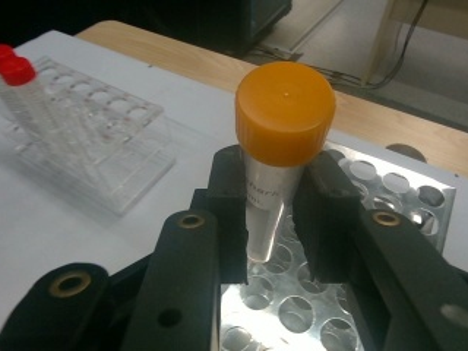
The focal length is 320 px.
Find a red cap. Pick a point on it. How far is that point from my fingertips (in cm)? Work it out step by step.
Where the fingertips would meet: at (271, 194), depth ≈ 11.2 cm
Red cap: at (18, 72), depth ≈ 21.5 cm
Ahead = object depth − fingertip depth = 21.5 − 11.2 = 10.3 cm
Right of the fingertips ≈ -16.4 cm
Down from the fingertips ≈ -7.7 cm
Straight-line distance = √(ahead² + right² + down²) = √(10.3² + (-16.4)² + (-7.7)²) = 20.8 cm
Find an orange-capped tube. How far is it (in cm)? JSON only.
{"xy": [284, 98], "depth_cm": 5.8}
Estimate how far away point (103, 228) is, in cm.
28.1
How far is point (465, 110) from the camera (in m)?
1.46
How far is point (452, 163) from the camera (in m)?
0.36
